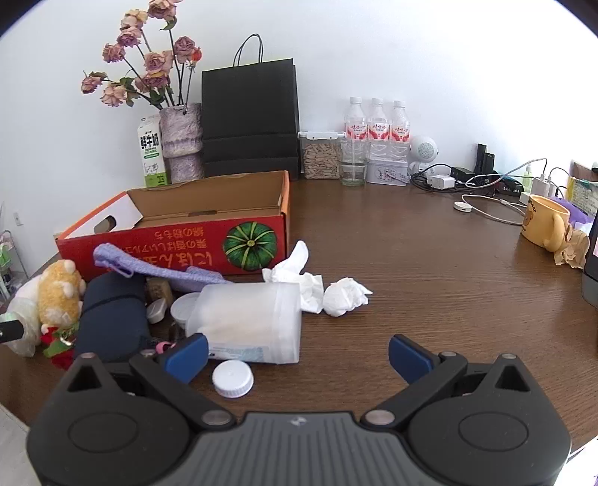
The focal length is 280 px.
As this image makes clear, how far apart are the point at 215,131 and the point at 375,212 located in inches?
18.76

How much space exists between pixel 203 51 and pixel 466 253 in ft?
2.838

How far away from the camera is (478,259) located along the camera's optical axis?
0.336 metres

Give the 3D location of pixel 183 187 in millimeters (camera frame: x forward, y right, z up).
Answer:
(476, -219, 156)

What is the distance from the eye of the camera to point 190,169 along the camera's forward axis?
0.723 meters

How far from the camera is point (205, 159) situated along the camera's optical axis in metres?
0.687

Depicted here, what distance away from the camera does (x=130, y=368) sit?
0.249 ft

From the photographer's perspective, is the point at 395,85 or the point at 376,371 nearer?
the point at 376,371

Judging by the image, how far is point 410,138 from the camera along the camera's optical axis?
2.260 ft

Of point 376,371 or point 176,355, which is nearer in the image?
point 176,355

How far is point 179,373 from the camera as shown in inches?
3.87

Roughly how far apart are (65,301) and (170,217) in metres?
0.317

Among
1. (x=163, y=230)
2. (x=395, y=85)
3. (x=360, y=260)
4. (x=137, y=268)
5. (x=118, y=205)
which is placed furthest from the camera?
(x=395, y=85)

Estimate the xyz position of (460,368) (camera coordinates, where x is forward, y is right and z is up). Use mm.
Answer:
(74, 51, -31)

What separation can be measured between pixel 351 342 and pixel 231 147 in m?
0.626

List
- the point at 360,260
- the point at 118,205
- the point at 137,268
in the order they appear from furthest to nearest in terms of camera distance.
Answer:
the point at 118,205 → the point at 360,260 → the point at 137,268

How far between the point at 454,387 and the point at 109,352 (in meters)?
0.210

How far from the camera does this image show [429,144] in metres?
0.658

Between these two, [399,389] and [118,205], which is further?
[118,205]

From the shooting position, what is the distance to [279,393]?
18.6 cm

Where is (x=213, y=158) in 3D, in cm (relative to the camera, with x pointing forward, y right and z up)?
(68.5, -23.4, 30.2)

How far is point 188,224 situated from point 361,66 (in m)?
0.690

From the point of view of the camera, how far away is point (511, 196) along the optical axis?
2.091 ft
